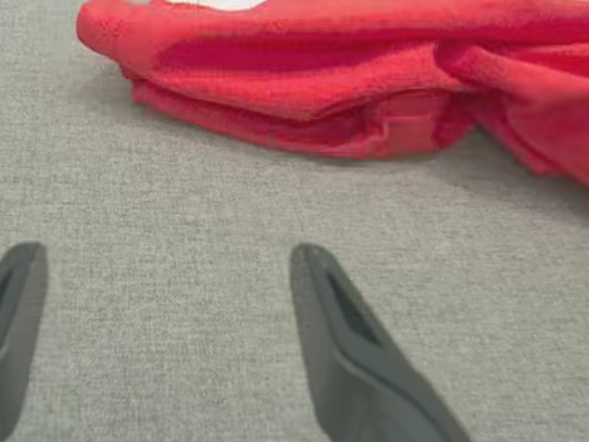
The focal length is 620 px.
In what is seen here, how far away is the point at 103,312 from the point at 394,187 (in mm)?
122

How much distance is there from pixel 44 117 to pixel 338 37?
0.113 metres

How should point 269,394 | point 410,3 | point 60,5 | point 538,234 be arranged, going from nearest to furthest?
point 269,394 < point 410,3 < point 538,234 < point 60,5

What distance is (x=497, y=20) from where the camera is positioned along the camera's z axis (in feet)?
0.748

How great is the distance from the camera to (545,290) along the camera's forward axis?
0.741 feet

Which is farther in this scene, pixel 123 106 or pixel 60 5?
pixel 60 5

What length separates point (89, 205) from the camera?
200 mm

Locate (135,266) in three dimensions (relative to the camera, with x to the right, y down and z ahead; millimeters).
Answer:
(-49, 14, 187)

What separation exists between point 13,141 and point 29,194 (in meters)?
0.030

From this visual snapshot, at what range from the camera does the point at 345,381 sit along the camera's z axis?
82 mm

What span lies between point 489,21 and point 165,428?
17.1 centimetres

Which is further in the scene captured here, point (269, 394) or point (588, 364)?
point (588, 364)

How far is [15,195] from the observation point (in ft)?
0.640

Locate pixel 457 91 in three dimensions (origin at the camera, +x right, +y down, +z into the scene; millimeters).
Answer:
(58, -47, 243)

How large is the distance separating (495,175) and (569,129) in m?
0.032

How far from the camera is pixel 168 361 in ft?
0.556

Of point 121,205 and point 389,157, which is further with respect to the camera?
point 389,157

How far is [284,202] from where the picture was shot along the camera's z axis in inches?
8.82

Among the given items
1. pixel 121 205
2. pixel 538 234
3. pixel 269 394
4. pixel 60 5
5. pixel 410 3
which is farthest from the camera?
pixel 60 5

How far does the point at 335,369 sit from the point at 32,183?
0.154 meters

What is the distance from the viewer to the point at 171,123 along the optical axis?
241mm

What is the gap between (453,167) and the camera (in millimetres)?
262

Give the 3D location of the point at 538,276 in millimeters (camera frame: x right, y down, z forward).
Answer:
(80, 19, 229)
